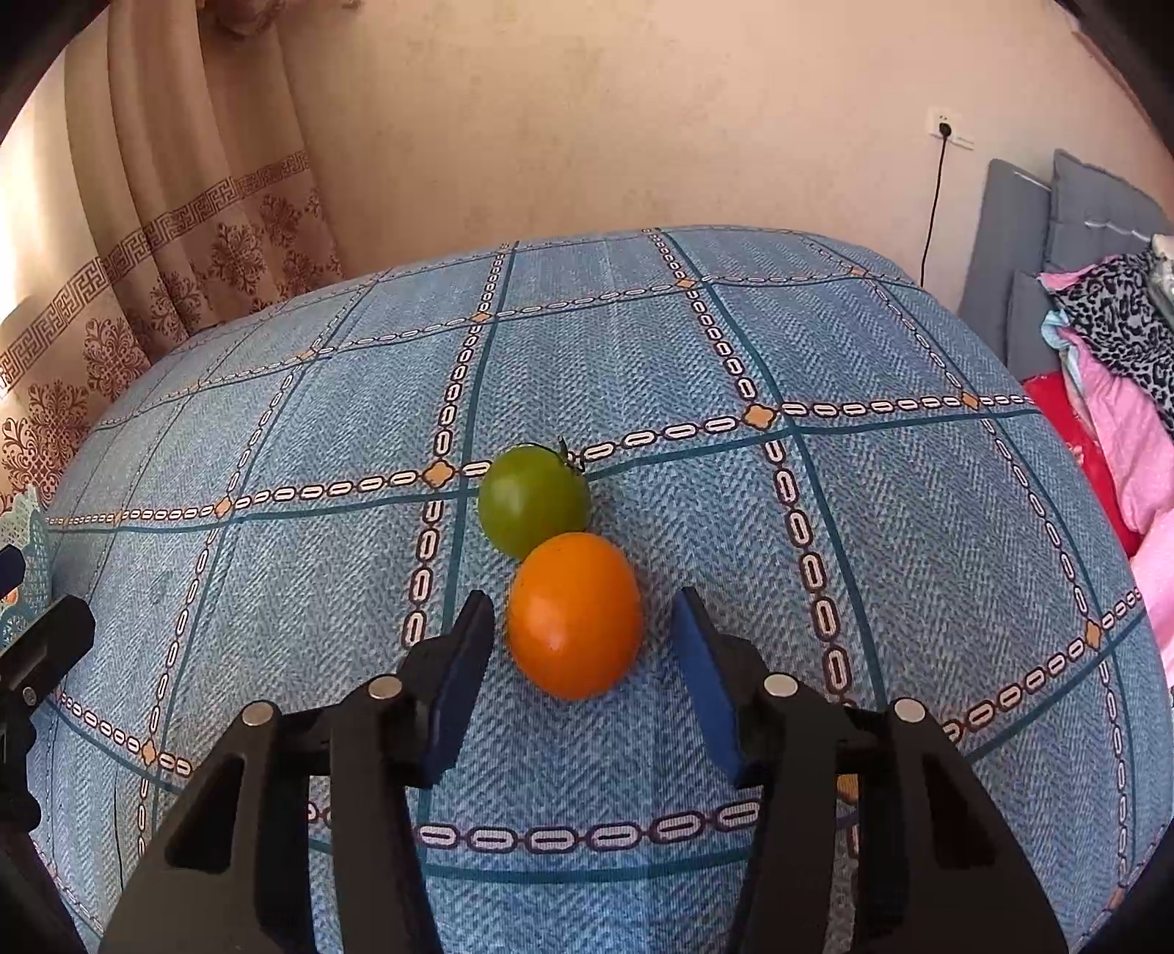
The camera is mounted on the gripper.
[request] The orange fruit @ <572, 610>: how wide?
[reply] 3.3 cm
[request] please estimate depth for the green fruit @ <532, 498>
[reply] 12.5 cm
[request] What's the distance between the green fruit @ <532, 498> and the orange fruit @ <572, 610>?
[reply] 3.8 cm
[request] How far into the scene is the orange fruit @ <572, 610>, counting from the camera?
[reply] 10.0 cm
